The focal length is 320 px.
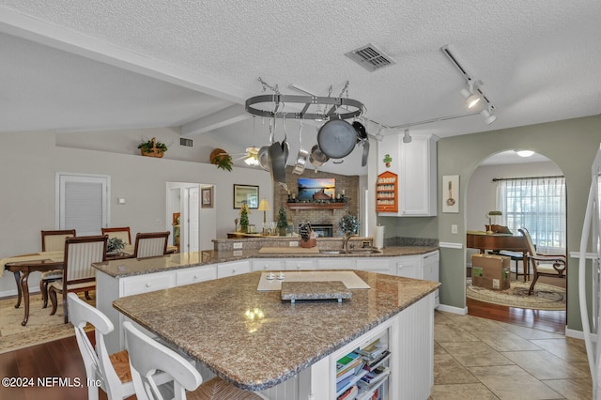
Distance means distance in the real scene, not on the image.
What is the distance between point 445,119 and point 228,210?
212 inches

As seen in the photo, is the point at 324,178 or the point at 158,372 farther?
the point at 324,178

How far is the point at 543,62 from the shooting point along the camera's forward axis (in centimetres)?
216

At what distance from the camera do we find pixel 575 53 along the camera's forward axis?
2.04 metres

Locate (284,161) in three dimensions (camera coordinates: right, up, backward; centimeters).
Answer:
(-11, 26, -214)

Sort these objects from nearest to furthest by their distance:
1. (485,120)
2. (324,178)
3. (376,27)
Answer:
1. (376,27)
2. (485,120)
3. (324,178)

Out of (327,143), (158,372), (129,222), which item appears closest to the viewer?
(158,372)

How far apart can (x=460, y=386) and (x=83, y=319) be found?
8.50 feet

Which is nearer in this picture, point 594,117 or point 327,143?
point 327,143

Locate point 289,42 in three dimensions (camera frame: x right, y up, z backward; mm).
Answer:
(-64, 932, -1919)

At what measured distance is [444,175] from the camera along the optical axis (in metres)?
4.36

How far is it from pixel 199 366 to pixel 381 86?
7.73 feet

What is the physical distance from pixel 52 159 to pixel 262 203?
4.03 metres

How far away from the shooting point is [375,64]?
2.19 metres

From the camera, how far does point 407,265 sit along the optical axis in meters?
3.73

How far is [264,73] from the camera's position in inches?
93.2

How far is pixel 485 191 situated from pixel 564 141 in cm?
395

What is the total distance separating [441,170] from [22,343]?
16.8 feet

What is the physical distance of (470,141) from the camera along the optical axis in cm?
417

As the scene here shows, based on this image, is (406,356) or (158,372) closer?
(158,372)

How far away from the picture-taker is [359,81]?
2.50 m

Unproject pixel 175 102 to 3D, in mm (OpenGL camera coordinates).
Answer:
(-1758, 1363, -4539)

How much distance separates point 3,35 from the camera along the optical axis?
6.77ft
